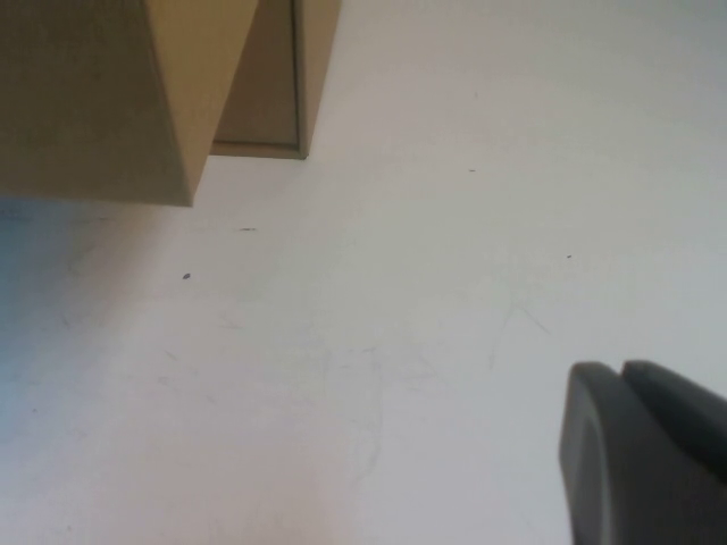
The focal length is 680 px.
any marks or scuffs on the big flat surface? Yes, it has several small dark marks and faint scratches.
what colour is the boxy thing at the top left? Brown, tan-ish
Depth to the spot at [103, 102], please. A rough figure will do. 16cm
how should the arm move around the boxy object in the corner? Slowly, without bumping its edges
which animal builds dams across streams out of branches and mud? Beavers build dams from branches and mud.
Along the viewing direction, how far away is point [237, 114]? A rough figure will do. 40cm
